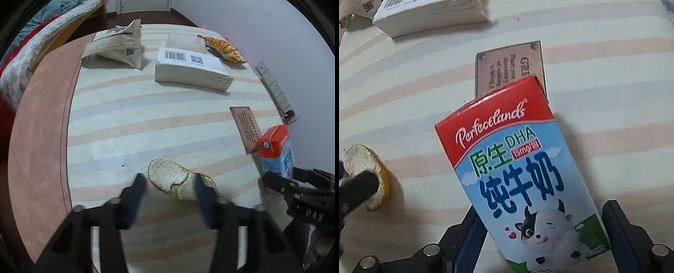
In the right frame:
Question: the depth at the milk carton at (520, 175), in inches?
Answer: 3.6in

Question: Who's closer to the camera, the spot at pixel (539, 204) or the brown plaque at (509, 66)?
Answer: The spot at pixel (539, 204)

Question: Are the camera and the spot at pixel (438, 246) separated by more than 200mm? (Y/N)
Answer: N

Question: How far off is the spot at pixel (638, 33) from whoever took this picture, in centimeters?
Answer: 13.5cm

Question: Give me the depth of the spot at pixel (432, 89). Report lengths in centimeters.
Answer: 17.2cm

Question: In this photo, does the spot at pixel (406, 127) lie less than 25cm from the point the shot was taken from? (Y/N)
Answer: Y

